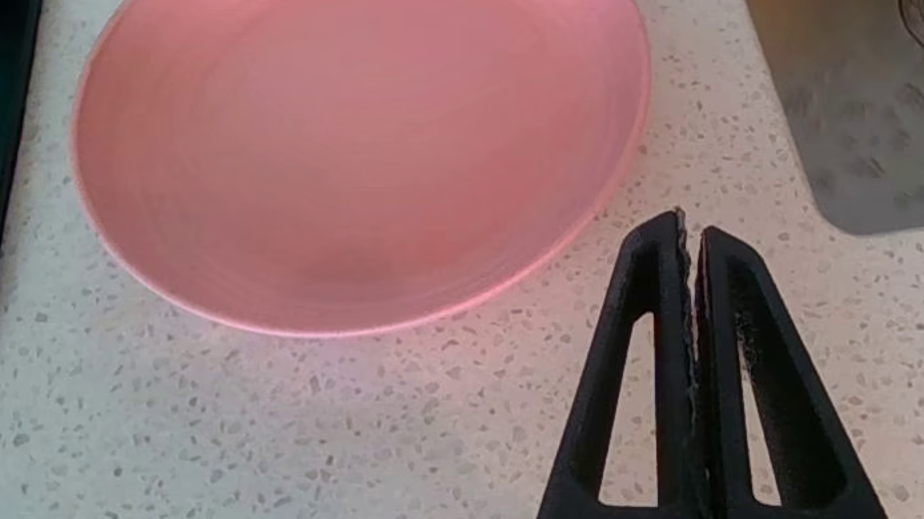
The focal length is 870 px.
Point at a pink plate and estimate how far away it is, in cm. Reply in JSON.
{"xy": [361, 109], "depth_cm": 34.4}
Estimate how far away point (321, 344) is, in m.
0.297
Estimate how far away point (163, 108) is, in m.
0.334
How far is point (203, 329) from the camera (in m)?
0.299
